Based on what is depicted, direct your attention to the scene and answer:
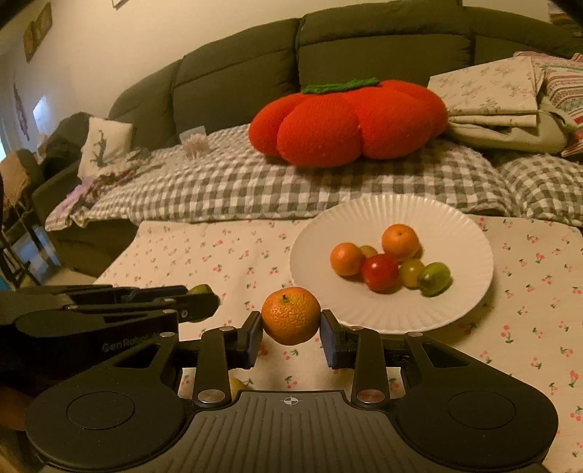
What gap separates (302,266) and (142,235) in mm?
393

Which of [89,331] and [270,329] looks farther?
[270,329]

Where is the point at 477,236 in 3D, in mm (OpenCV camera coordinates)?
(196, -17, 240)

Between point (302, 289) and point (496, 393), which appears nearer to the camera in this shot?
point (496, 393)

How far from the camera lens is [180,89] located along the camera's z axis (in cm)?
95.2

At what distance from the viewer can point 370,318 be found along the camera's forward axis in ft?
0.70

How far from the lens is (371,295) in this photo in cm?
25.7

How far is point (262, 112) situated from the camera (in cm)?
42.4

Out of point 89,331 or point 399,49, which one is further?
point 399,49

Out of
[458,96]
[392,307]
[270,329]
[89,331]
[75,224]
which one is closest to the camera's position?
[89,331]

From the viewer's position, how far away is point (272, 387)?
213mm

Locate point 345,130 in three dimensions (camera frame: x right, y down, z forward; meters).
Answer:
(0.072, -0.165, 0.339)

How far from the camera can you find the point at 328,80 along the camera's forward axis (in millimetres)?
741

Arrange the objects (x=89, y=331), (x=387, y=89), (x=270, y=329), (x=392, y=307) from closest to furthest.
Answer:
(x=89, y=331)
(x=270, y=329)
(x=392, y=307)
(x=387, y=89)

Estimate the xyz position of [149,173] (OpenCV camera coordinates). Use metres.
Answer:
(-0.431, -0.237, 0.716)

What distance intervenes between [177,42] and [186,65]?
23.6cm

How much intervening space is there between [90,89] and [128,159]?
1054 millimetres

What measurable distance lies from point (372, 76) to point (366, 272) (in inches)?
27.85

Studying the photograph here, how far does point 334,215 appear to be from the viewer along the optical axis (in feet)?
1.10

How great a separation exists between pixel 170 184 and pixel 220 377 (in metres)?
0.55

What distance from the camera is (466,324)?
8.19 inches

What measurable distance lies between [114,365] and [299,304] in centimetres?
8.9

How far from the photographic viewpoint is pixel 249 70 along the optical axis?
809mm
